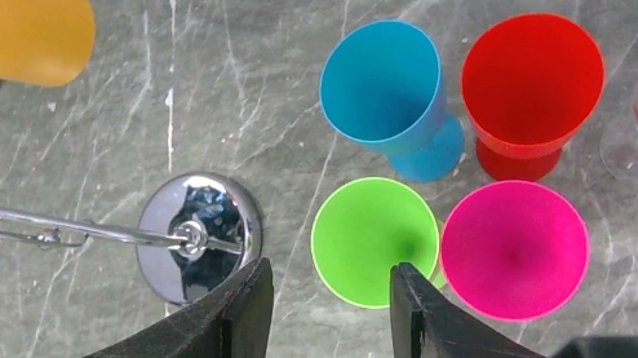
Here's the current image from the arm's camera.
Suppose the blue cup at pixel (382, 82) is moved to where the red cup at pixel (535, 69) now sits. Which way does it go in the image, right or left? right
Measured horizontally, which is nearer the right border of the photo: the blue cup at pixel (382, 82) or the red cup at pixel (535, 69)? the red cup
